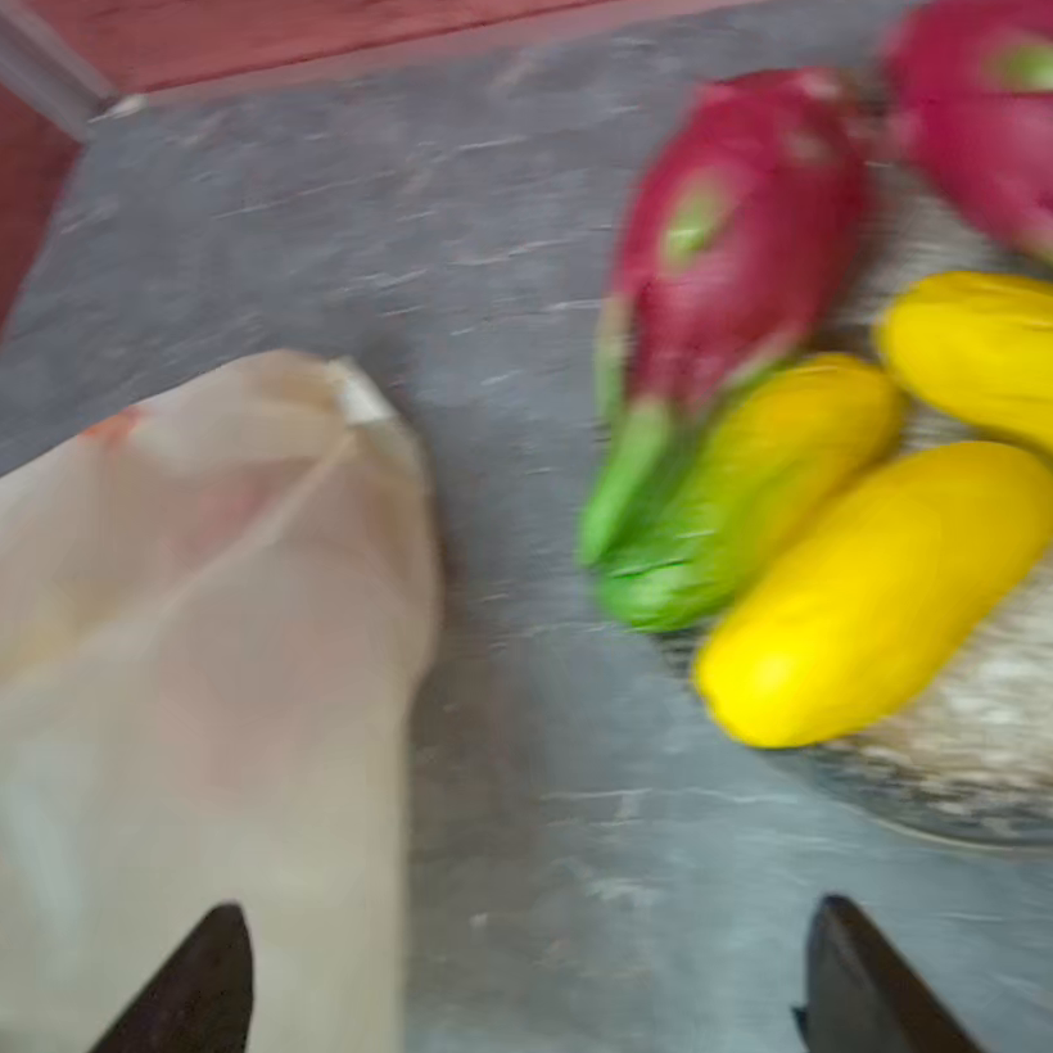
If someone blew on the yellow fruit located at (858, 611) from the side facing away from the middle of the photo, which way would it drift in the image, right or left?

left

If this photo were placed immediately to the left of another photo, would the speckled plate located at (1004, 762) be closer to the join than to this photo's outer edge?

yes

